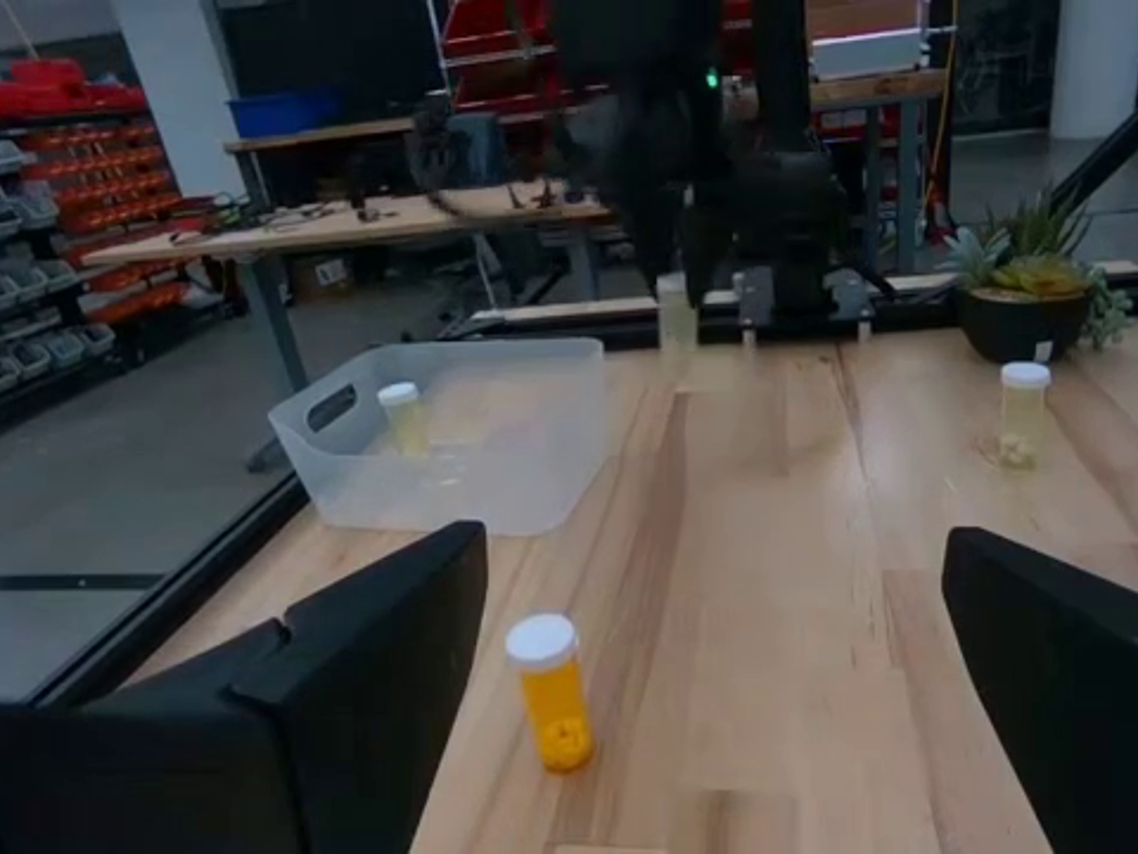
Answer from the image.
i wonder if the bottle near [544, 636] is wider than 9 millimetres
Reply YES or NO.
YES
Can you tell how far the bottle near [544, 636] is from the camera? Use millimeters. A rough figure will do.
It's 287 millimetres away.
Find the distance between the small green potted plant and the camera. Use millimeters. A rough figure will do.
Depth: 585 millimetres.
